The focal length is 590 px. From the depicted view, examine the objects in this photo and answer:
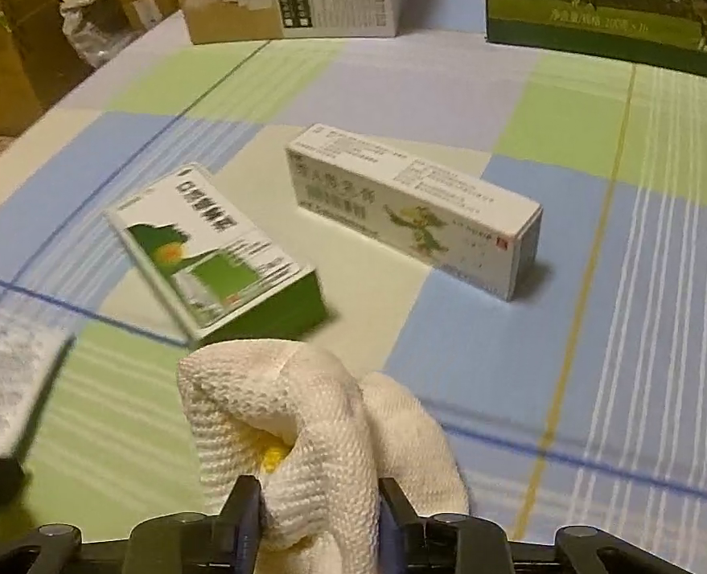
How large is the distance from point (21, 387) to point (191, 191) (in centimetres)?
12.4

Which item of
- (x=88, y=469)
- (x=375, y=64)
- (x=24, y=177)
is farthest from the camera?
(x=375, y=64)

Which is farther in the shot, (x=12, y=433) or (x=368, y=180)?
(x=368, y=180)

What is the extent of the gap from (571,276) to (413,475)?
161mm

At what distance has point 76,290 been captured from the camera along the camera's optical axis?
0.291 m

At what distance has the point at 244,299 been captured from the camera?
22.8cm

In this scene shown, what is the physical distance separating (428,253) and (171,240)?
0.375ft

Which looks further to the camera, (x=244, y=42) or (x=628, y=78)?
(x=244, y=42)

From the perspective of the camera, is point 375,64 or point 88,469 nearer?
point 88,469

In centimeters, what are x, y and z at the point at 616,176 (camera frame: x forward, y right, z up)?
(31.0, 14.6, 6.4)

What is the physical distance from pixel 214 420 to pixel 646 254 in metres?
0.220

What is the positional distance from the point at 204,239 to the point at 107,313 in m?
0.067

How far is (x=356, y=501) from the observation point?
0.119m

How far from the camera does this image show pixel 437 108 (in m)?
0.371

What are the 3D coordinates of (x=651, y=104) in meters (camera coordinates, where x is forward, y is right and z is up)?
(0.362, 0.202, 0.127)

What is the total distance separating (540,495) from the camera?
19.4 centimetres

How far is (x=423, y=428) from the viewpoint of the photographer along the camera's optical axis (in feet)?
0.462

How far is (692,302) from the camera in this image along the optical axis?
9.65 inches

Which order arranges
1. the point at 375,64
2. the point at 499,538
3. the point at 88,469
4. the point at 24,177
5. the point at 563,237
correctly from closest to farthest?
the point at 499,538 < the point at 88,469 < the point at 563,237 < the point at 24,177 < the point at 375,64

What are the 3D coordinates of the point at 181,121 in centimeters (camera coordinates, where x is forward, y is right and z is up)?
(39.5, -11.7, 11.6)

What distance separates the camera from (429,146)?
0.342 meters

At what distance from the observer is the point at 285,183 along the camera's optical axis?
330mm

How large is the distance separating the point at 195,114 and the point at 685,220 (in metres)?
0.318
